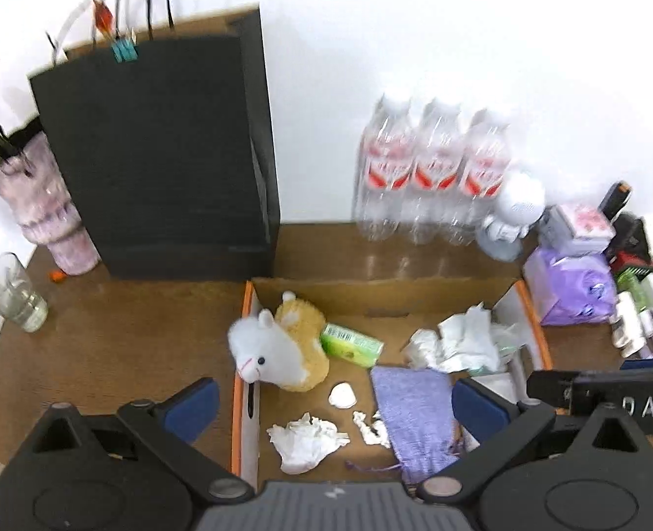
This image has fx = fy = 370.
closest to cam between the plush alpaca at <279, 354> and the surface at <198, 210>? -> The plush alpaca at <279, 354> is nearer the lens.
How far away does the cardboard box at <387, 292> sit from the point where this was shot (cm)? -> I'd estimate 41.5 cm.
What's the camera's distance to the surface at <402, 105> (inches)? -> That's 14.8 in.
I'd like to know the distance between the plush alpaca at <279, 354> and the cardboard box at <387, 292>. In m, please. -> Just about 0.155 m.
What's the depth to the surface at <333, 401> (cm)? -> 37.2 cm, roughly.
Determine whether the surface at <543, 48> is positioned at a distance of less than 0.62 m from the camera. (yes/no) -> Yes
